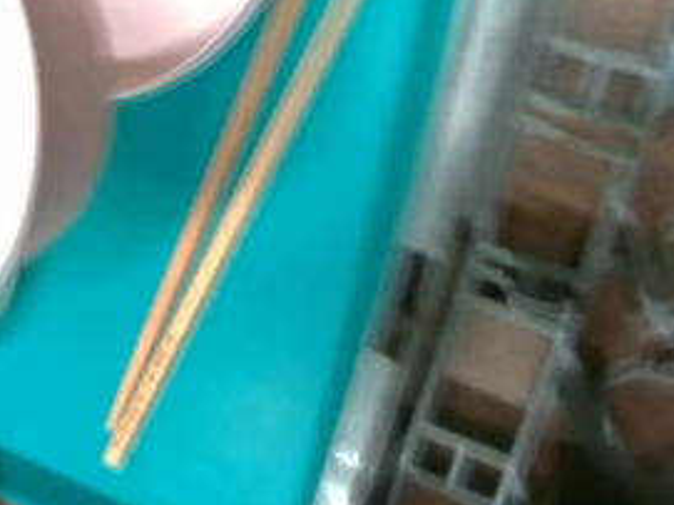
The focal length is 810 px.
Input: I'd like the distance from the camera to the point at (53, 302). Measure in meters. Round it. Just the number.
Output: 0.35
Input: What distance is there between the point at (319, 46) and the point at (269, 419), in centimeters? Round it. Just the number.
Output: 15
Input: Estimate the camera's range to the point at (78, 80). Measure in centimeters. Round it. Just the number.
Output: 17
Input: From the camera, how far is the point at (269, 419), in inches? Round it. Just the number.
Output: 13
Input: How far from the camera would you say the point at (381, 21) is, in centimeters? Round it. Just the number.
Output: 28
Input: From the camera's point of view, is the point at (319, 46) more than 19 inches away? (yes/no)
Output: no
